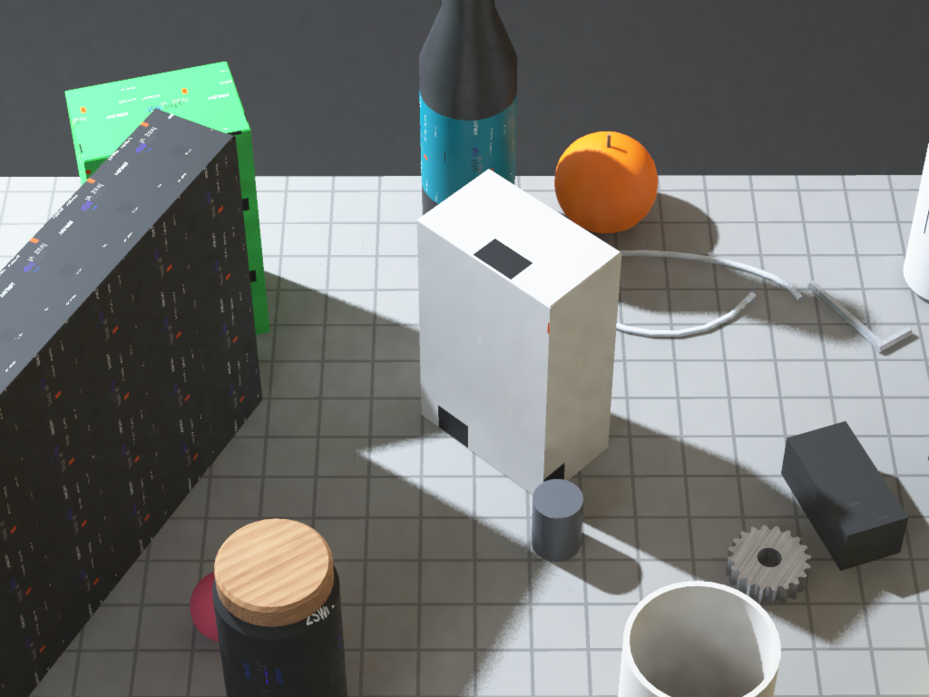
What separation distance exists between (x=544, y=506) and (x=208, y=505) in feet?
0.658

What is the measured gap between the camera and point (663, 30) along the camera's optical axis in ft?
8.447

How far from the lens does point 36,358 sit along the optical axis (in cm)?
105.8

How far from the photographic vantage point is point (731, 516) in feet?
4.133

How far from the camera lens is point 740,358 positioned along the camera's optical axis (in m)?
1.346

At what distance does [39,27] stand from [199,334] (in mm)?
1462

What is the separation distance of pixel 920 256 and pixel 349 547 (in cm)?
40.5

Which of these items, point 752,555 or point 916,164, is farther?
point 916,164

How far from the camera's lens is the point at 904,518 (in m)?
1.218

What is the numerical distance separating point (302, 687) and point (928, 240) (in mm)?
508

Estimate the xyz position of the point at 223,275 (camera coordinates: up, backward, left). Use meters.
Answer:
(0.041, -1.214, 0.134)

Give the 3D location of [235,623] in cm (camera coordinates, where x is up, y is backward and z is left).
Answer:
(-13.3, -105.2, 11.1)

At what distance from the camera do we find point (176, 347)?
46.89 inches

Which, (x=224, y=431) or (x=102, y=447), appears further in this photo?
(x=224, y=431)

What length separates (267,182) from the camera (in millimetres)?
1457

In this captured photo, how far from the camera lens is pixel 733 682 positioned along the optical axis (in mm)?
1130

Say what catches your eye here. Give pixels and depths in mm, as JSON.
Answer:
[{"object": "hex key", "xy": [856, 323], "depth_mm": 1359}, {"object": "box", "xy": [516, 330], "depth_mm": 1186}]
